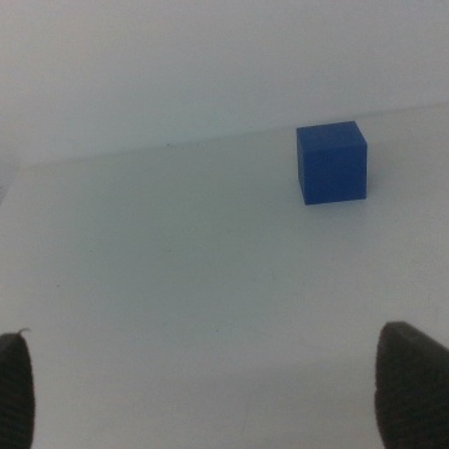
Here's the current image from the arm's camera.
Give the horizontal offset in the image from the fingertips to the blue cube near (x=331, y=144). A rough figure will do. Best guess: 11 centimetres to the right.
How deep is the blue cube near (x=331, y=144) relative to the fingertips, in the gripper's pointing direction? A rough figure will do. The blue cube near (x=331, y=144): 34 centimetres.
